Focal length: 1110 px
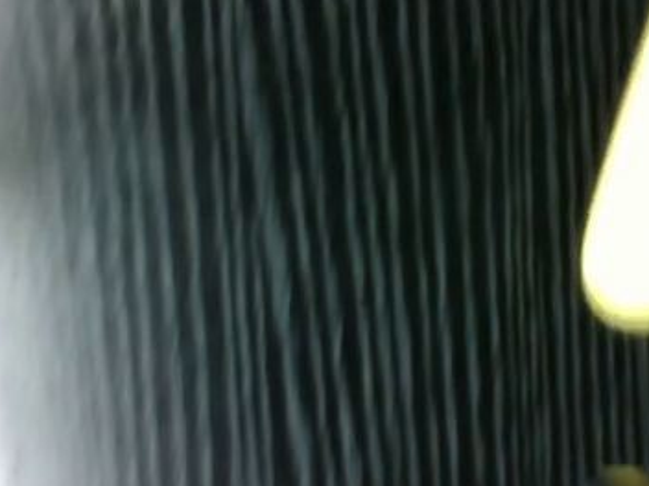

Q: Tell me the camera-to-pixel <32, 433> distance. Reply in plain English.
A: It's 21.5 cm away.
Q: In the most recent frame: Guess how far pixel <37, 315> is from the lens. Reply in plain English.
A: The depth is 21.0 cm.
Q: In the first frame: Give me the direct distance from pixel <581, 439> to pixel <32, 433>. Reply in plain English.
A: Straight line: 10.4 cm.
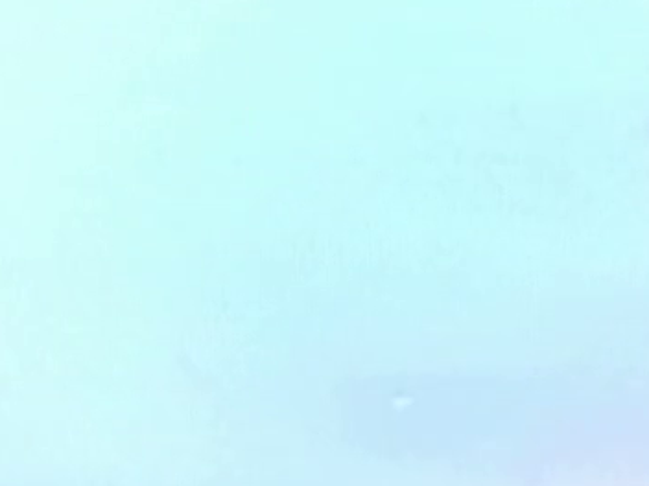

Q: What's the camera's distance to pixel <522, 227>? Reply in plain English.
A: Roughly 27.1 cm from the viewpoint.
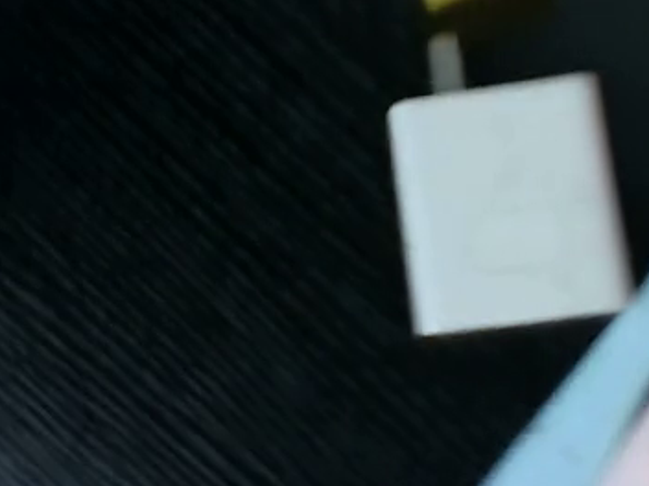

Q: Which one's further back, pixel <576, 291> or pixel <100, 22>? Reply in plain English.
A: Pixel <100, 22>, by depth.
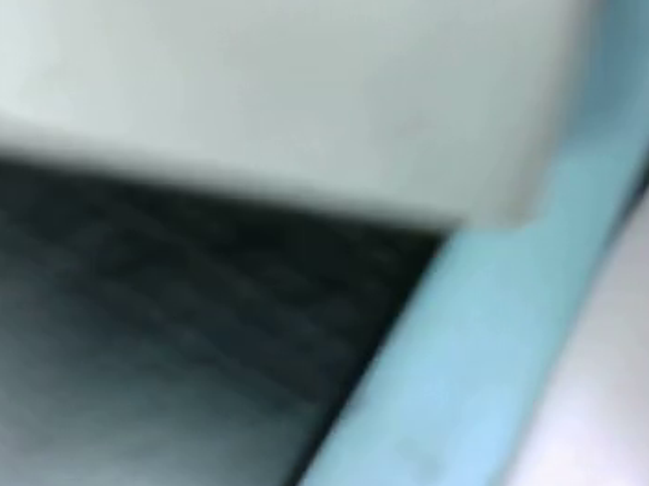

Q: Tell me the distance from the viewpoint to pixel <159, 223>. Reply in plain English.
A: 13.1 cm from the camera.
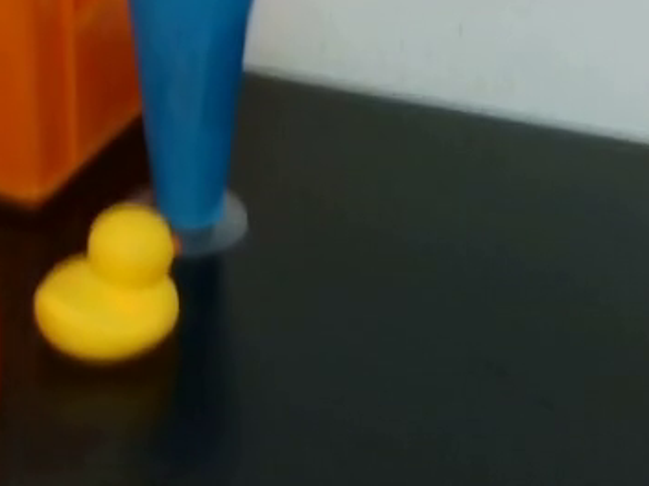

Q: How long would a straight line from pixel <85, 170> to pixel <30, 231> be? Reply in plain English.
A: I'd say 4.9 cm.
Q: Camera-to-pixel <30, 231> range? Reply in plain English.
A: Close to 46.2 cm.
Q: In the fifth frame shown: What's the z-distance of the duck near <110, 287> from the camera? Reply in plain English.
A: 39.8 cm.
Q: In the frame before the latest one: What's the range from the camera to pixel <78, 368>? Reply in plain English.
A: About 14.0 cm.
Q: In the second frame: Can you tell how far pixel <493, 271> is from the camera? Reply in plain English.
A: Depth: 27.9 cm.
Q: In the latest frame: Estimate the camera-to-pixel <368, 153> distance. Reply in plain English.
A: Somewhere near 54.2 cm.
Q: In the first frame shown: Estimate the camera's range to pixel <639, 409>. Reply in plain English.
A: The depth is 21.1 cm.
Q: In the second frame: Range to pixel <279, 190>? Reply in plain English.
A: 29.7 cm from the camera.
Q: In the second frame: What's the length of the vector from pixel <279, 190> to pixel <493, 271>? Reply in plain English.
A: ~6.1 cm
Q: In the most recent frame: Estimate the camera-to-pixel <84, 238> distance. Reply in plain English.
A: Its depth is about 46.1 cm.
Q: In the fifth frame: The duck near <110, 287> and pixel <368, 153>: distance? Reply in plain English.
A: roughly 18.3 cm
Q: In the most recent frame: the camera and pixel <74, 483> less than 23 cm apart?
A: No.
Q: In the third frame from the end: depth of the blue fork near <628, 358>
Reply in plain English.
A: Its depth is about 24.8 cm.
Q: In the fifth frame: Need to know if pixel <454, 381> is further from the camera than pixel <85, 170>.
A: No.
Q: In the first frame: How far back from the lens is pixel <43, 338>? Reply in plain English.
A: 21.1 cm or so.
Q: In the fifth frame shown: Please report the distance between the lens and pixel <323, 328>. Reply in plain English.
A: It's 43.2 cm away.
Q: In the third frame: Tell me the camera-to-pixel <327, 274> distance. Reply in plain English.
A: Roughly 27.1 cm.
